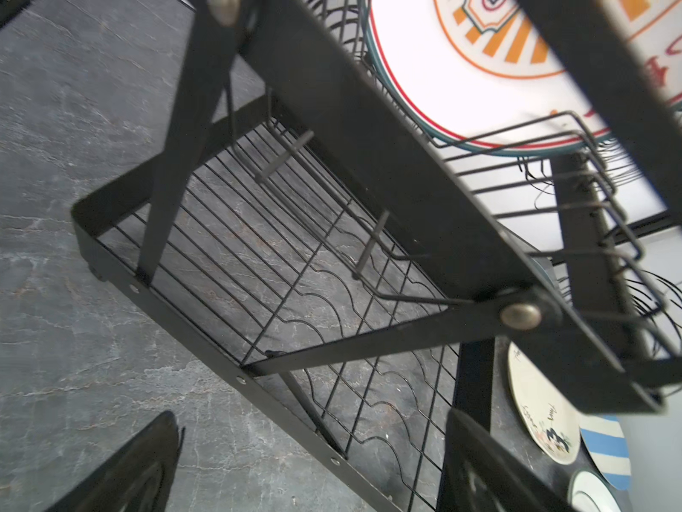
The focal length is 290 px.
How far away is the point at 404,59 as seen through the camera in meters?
0.20

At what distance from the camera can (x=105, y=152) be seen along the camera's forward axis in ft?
0.82

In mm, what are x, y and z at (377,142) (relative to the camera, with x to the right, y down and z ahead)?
(8, -24, 66)

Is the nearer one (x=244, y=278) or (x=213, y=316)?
(x=213, y=316)

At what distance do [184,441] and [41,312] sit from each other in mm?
139

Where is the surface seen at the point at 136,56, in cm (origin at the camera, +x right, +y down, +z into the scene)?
(-23.7, -21.5, 31.1)

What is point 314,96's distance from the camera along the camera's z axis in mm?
65

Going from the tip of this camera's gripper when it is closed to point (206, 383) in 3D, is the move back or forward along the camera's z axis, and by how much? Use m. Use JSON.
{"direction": "forward", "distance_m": 0.143}

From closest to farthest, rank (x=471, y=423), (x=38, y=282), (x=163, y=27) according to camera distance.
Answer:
(x=471, y=423), (x=38, y=282), (x=163, y=27)

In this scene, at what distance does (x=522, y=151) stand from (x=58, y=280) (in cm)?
34.9

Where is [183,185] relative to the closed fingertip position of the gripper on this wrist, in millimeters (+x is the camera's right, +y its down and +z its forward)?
(-50, -77, 12)

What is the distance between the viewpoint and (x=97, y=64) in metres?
0.28

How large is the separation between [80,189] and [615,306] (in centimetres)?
35.2

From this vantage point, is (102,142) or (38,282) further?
(102,142)

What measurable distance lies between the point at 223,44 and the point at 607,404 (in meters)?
0.14

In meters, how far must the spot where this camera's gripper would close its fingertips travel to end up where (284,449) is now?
0.20

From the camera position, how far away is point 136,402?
7.97 inches

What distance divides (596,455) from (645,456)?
0.536ft

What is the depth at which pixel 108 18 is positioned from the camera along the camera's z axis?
30.8 cm

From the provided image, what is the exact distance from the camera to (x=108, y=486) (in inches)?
2.26

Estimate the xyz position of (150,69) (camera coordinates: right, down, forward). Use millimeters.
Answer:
(-223, -204, 317)

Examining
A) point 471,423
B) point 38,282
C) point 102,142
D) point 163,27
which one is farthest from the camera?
point 163,27

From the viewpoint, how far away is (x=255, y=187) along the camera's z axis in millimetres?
342

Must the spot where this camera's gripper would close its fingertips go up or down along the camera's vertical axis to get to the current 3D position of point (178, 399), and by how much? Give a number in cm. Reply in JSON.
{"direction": "down", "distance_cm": 5.7}

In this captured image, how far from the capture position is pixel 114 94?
0.913 feet

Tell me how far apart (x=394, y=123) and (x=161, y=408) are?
9.98 inches

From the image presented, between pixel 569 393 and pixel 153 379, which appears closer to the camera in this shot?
pixel 569 393
